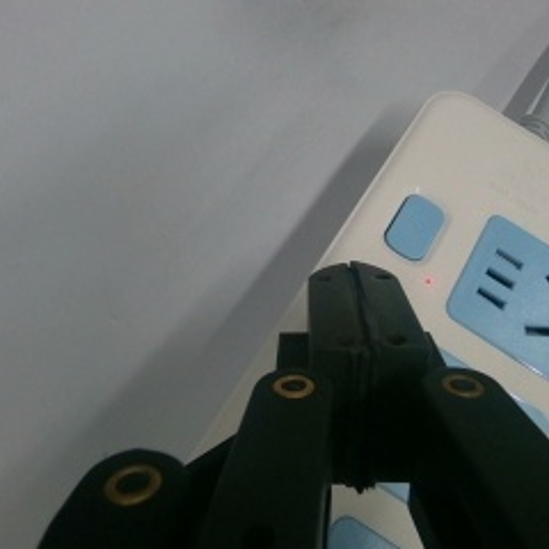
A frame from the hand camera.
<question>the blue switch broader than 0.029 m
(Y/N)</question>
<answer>N.</answer>
